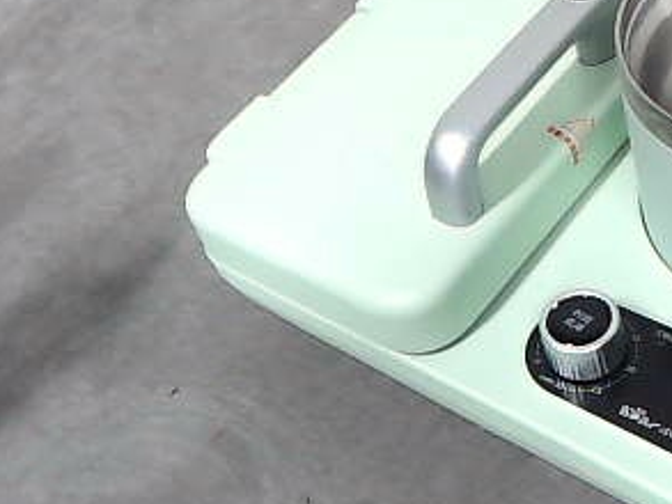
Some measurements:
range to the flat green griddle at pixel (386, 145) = 48.4 centimetres
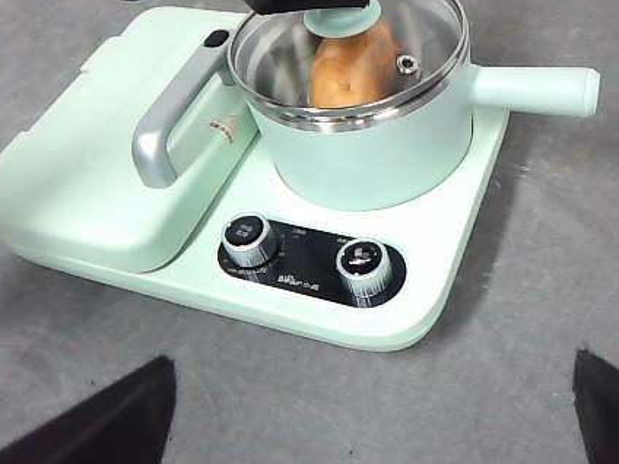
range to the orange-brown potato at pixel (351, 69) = 42.3 centimetres
